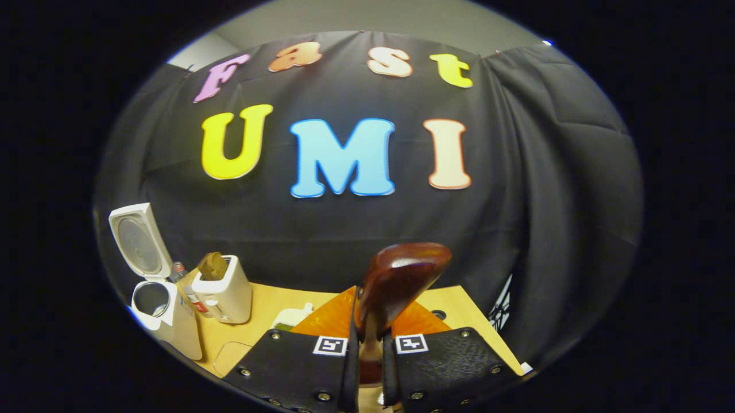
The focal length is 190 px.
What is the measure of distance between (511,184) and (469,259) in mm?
394

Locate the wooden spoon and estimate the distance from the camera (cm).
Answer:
(402, 277), 6.2 cm

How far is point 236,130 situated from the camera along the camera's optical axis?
0.48m

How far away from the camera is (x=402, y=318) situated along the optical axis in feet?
0.30

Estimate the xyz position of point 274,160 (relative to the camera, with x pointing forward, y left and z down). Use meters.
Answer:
(0.546, 0.319, -0.190)

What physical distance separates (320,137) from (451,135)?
47.1 cm

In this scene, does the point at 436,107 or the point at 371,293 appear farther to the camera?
the point at 436,107

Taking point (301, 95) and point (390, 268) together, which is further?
point (301, 95)

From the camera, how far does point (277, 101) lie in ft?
1.62

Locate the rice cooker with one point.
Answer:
(153, 300)

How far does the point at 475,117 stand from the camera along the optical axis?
1.932 feet

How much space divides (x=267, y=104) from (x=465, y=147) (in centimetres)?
75.9

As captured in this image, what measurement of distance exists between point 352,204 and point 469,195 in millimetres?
434

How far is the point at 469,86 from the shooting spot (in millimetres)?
567

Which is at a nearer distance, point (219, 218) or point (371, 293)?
point (371, 293)

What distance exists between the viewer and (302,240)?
24.08 inches

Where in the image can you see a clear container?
(230, 356)

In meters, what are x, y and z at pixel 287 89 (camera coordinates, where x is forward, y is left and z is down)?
(0.488, 0.299, -0.506)

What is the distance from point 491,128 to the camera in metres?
0.59

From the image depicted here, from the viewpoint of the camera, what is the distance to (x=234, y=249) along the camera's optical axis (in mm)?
575
